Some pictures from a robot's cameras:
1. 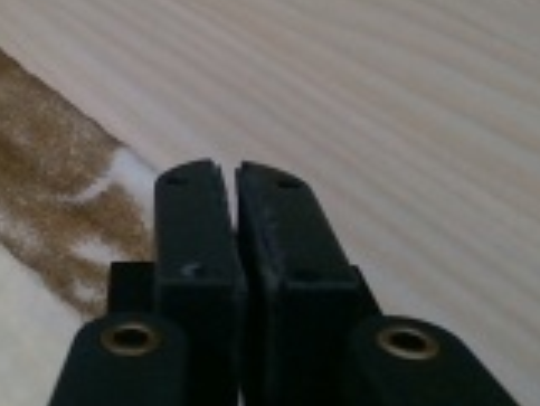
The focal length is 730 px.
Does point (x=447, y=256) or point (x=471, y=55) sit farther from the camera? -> point (x=471, y=55)
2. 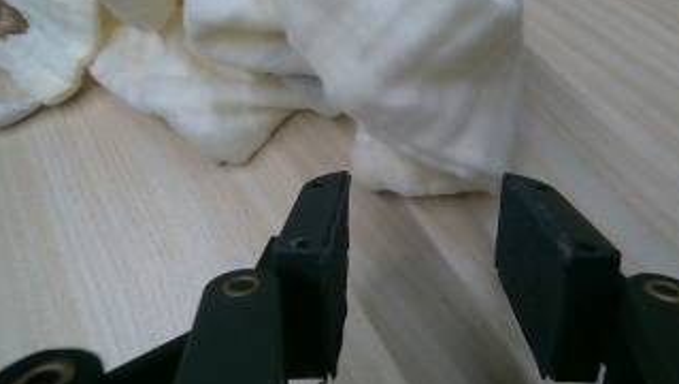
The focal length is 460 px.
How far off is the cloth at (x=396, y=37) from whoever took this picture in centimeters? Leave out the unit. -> 9.2
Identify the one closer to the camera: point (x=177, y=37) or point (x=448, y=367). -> point (x=448, y=367)
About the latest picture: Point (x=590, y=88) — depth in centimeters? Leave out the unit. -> 12.8
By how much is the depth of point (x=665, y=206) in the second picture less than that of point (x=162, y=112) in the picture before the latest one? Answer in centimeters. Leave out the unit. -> 9.1
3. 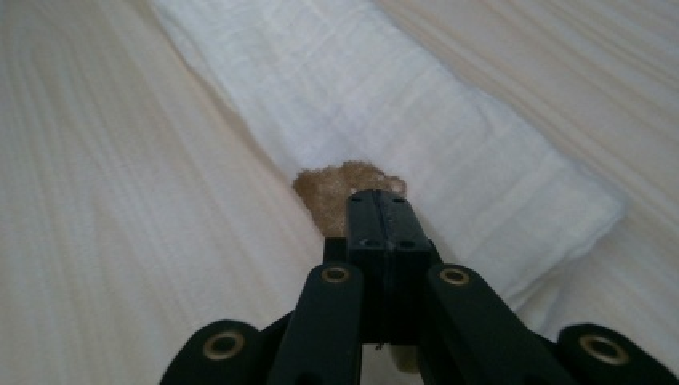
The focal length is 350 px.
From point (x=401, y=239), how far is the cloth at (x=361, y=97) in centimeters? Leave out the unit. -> 8.1
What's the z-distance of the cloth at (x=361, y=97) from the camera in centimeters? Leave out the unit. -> 14.0
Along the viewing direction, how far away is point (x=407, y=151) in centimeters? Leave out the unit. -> 12.9
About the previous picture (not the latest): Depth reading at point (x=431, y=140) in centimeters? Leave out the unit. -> 10.5
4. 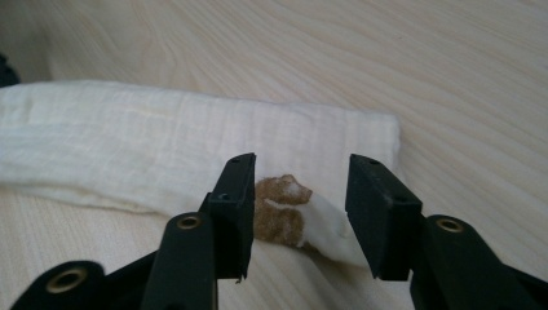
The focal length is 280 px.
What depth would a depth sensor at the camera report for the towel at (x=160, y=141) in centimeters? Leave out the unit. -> 16.3
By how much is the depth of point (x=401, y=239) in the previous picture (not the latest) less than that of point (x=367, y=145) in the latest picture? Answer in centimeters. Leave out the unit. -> 6.4
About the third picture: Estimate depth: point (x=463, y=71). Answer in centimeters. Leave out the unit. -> 14.1
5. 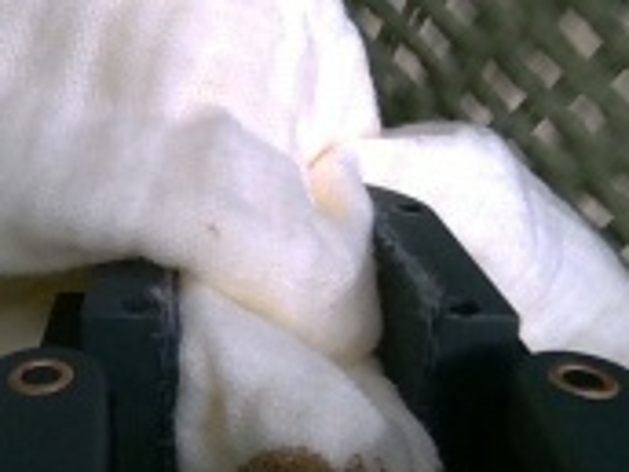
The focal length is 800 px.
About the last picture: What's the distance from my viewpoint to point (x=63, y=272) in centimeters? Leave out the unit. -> 9.7
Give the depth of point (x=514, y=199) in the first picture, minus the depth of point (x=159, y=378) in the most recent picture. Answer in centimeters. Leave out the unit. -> 11.7
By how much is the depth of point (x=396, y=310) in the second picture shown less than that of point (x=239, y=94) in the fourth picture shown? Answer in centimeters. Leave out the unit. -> 6.6
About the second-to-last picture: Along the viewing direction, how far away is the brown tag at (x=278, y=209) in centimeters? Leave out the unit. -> 13.3
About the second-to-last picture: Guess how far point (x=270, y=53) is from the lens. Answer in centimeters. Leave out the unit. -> 19.7
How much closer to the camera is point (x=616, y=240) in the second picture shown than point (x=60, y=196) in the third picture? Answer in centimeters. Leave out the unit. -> 2.6
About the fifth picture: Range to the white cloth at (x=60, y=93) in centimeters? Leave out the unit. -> 9.2
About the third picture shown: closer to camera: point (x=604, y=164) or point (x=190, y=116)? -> point (x=604, y=164)
